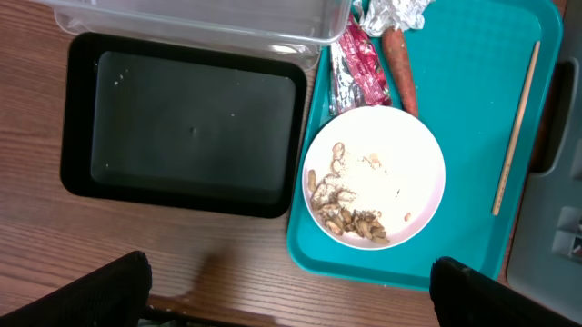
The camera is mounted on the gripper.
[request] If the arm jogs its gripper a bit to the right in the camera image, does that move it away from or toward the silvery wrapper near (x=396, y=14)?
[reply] Toward
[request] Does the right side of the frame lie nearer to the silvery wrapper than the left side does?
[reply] Yes
